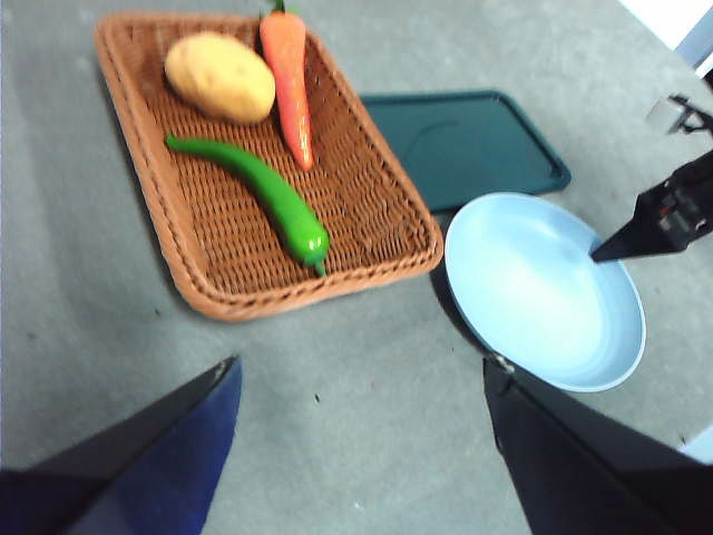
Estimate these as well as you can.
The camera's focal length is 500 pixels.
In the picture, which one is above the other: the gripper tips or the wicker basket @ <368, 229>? The wicker basket @ <368, 229>.
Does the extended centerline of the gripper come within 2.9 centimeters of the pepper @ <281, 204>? No.
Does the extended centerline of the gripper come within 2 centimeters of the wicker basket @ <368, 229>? No.
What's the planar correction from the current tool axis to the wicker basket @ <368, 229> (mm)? Right: 3 millimeters, down: 44 millimeters.
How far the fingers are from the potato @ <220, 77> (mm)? Approx. 343 millimeters.
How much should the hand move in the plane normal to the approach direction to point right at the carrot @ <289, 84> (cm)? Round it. Left: 7 centimeters, up: 7 centimeters.
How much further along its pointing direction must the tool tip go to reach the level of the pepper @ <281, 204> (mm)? Approx. 257 millimeters.
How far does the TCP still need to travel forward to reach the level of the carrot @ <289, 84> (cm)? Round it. Approx. 35 centimeters.
